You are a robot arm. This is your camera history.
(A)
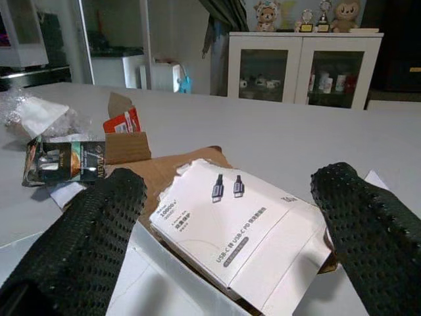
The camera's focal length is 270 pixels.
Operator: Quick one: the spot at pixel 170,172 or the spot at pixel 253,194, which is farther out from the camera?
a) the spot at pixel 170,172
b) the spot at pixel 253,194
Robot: a
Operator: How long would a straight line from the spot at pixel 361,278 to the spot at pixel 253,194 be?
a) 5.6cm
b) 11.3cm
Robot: b
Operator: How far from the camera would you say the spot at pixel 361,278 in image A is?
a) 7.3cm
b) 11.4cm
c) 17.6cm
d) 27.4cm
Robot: a
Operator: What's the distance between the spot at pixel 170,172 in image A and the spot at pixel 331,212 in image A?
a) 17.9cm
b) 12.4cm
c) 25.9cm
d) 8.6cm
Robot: a
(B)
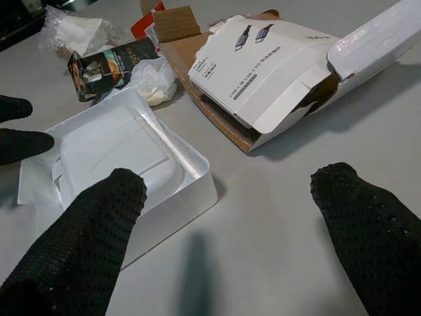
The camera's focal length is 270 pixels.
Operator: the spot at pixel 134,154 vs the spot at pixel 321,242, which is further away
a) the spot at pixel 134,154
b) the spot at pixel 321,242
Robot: a
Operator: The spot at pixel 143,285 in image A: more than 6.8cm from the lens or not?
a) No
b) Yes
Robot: b
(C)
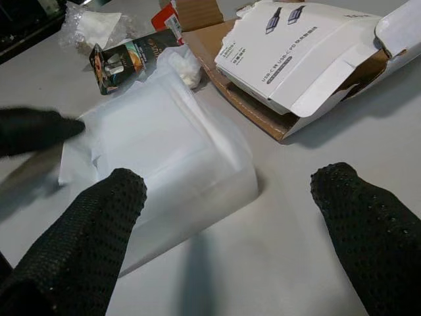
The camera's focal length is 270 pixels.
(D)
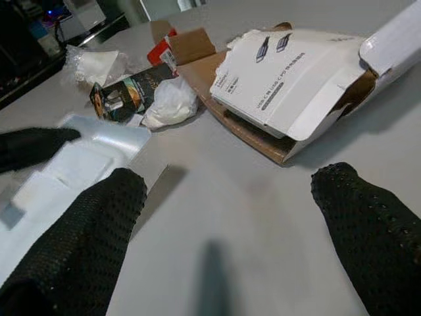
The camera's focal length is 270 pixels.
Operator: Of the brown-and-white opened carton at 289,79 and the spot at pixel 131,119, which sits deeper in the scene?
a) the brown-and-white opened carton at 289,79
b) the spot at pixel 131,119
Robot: b
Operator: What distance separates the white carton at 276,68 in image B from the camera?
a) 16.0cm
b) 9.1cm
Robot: a
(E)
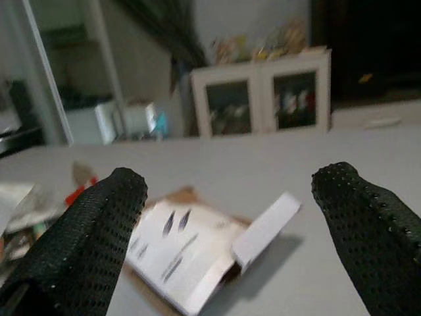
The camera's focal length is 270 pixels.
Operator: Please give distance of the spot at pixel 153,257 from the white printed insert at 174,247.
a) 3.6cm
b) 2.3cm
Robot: b
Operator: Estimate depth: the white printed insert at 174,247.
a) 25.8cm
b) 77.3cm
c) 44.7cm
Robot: a
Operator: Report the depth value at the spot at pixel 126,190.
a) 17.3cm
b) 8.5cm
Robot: b
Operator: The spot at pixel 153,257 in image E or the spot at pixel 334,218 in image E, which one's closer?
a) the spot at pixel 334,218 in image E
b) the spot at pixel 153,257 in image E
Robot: a
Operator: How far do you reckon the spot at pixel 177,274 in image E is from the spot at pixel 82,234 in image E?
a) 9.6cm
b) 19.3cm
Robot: b
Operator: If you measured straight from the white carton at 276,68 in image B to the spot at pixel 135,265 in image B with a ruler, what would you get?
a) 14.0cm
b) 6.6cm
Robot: a
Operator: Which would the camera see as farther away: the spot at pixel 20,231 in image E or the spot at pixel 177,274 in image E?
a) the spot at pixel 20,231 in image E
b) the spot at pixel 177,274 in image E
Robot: a
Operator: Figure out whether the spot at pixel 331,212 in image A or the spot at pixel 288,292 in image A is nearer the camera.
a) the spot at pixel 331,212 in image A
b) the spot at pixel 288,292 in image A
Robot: a
